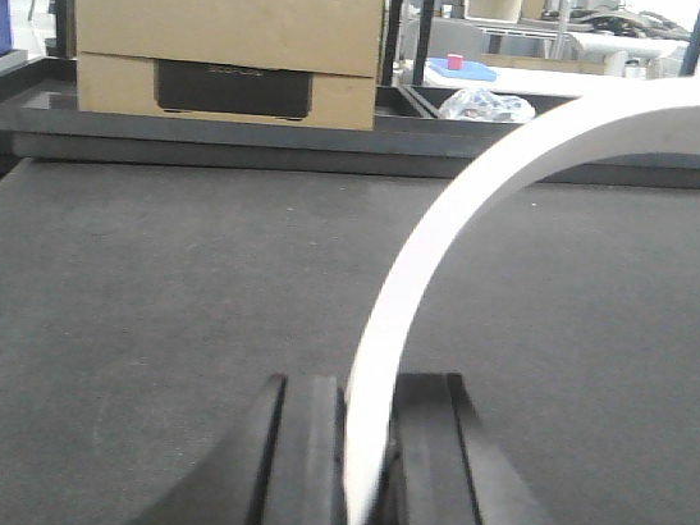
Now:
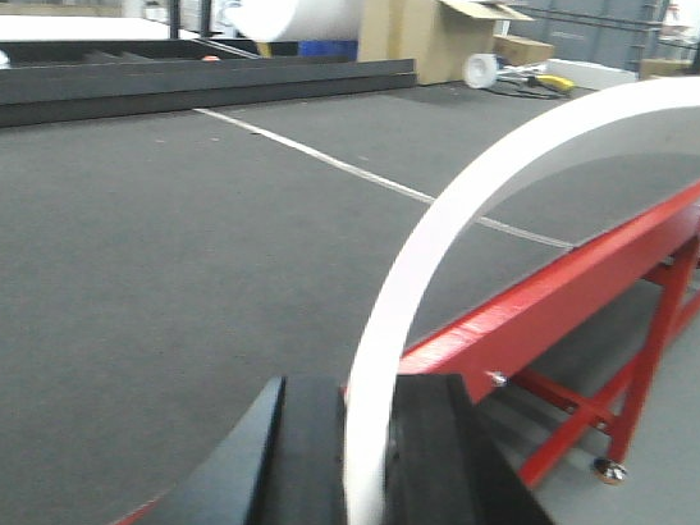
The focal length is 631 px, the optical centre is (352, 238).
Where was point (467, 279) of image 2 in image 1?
[685, 325]
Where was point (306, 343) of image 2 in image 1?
[515, 371]
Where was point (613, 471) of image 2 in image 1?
out of view
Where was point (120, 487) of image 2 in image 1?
hidden
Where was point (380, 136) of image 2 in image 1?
hidden
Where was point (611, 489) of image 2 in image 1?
out of view
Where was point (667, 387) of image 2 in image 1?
out of view
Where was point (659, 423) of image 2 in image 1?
out of view
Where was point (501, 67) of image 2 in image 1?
hidden
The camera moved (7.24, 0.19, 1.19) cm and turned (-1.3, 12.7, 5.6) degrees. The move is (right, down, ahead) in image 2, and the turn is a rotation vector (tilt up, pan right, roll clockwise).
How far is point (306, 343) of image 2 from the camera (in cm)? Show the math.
Same point in image 1: (515, 371)
Lens distortion: small
With the camera's turn undone = (515, 371) rotated by (1.3, -12.7, -5.6) degrees = (382, 343)
Parallax in x = 382 − 306 = 76 px
Pixels from centre = 382 − 352 = 30 px
Depth = (focal length × move right − pixels from centre × move ahead) ÷ parallax = (631 × 7.24 − 30 × 1.19) ÷ 76 = (4568.44 − 35.7) ÷ 76 = 4532.74 ÷ 76 = 59.6 cm
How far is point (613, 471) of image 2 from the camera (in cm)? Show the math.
Same point in image 1: out of view, so can't triangulate
Depth ≈ 144.3 cm
